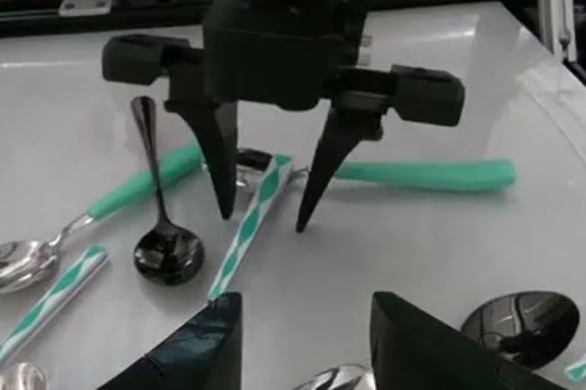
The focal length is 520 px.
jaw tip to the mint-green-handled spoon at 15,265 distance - 22 cm
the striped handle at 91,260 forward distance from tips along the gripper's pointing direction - 17 cm
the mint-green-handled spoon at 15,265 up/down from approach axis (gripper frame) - down: 5 cm
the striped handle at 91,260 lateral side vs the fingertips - left
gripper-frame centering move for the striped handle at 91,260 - left: 10 cm, down: 6 cm
